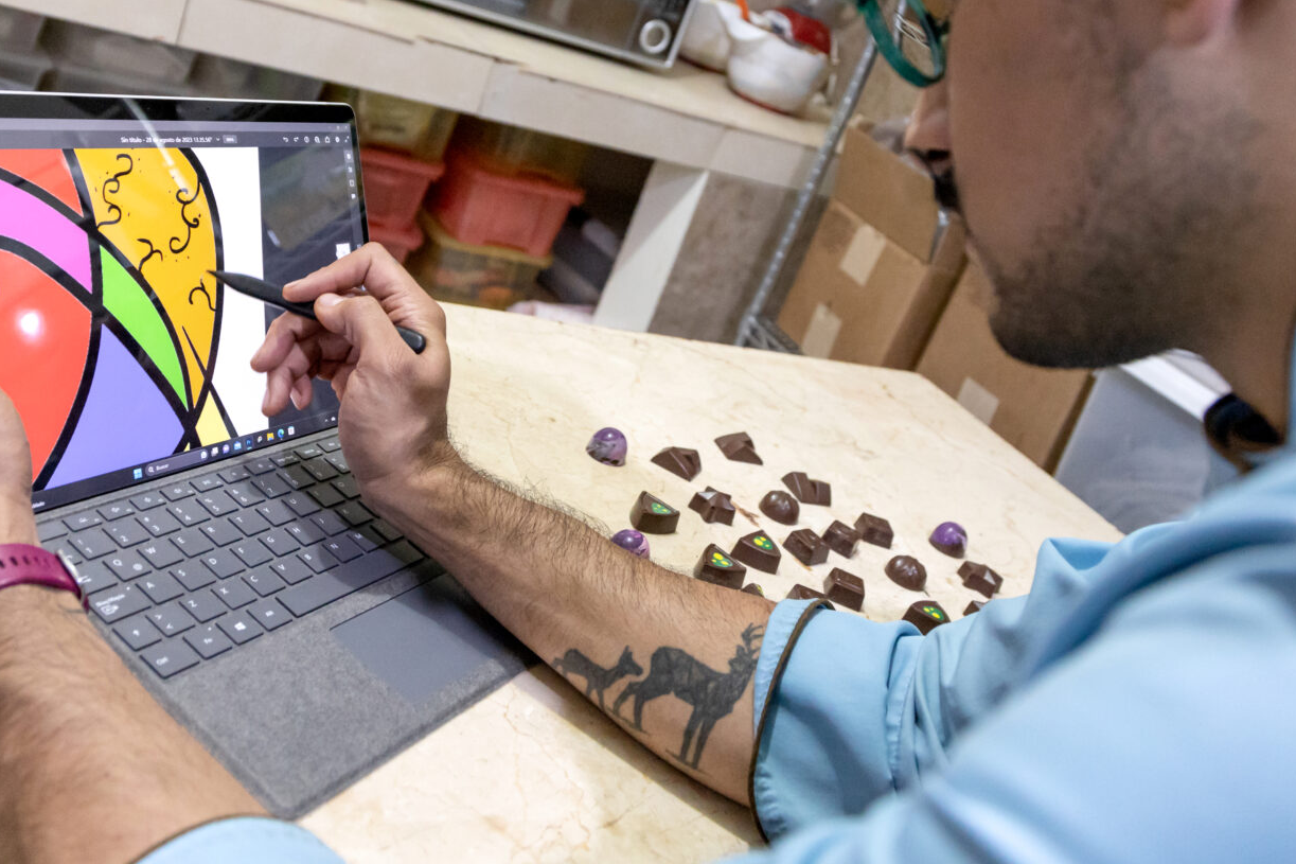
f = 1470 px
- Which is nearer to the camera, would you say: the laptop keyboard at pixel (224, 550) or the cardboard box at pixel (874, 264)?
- The laptop keyboard.
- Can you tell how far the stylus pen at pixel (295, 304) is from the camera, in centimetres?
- 87.9 centimetres.
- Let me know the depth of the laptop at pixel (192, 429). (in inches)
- 32.7 inches.
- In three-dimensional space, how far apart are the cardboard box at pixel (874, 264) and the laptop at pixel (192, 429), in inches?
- 49.2 inches.
